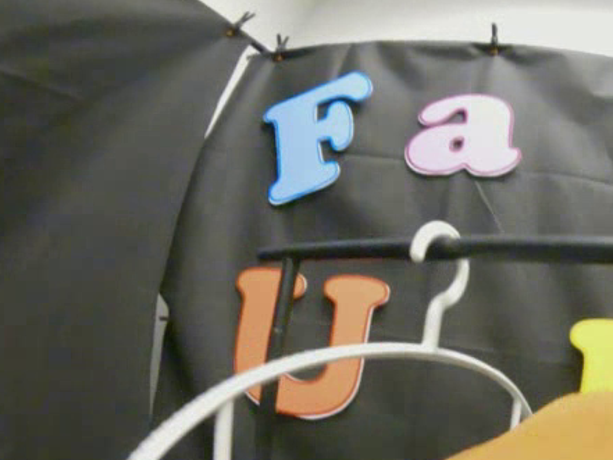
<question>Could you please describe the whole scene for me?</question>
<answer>A white hanger hooks over a black horizontal bar in front of a dark, sheet-like backdrop fastened along its top edge. Colourful letters are on the backdrop, including a blue F, a pink a and an orange U, with part of a yellow shape at the right. Something orange is partly visible in the bottom right corner.</answer>
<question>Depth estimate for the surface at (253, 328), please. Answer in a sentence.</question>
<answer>Seen from the camera, the surface at (253, 328) lies at a depth of 78.9 centimeters.</answer>
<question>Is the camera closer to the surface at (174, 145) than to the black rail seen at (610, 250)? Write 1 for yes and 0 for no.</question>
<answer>0</answer>
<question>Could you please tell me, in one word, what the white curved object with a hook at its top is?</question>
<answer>Hanger</answer>
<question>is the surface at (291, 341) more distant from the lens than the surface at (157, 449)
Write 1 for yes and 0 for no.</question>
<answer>1</answer>
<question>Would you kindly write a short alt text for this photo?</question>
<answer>A white hanger hooked over a black rail, with colourful letters on a black sheet behind it.</answer>
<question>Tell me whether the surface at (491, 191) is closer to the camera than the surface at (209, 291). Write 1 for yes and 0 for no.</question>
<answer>1</answer>
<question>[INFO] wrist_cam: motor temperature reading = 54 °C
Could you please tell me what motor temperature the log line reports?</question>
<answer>The log line reports a motor temperature of 54 °C.</answer>
